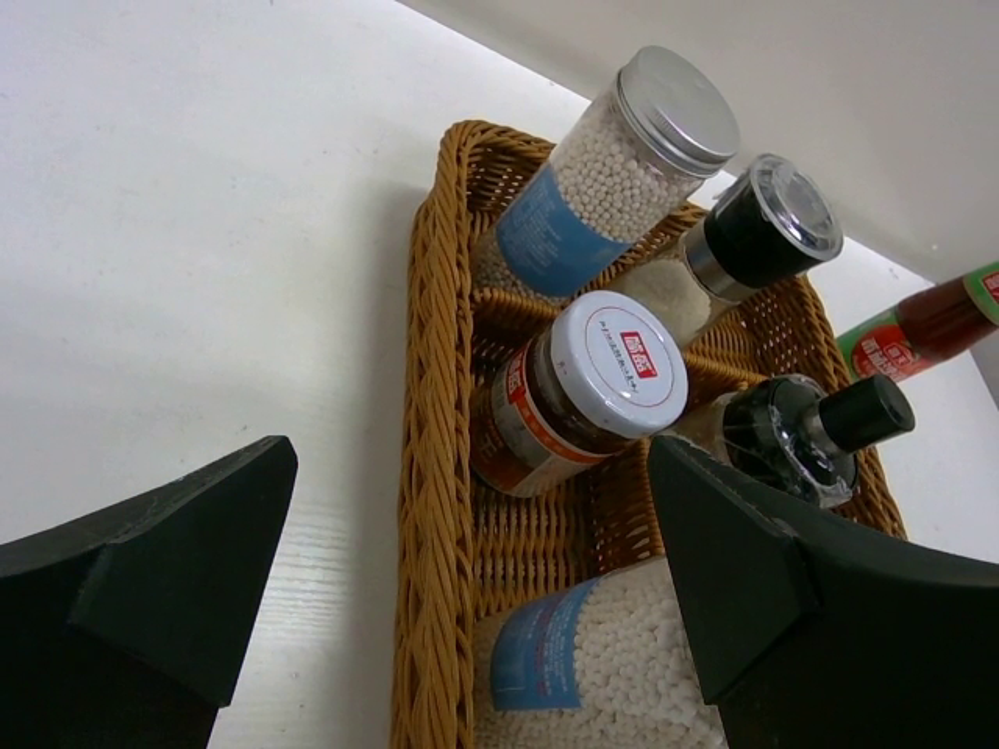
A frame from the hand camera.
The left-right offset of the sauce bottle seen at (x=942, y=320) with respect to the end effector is 316 millimetres to the right.
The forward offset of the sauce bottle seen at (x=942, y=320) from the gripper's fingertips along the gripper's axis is 213 millimetres.
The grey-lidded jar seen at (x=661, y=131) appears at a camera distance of 233 millimetres.
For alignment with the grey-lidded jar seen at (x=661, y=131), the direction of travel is right.
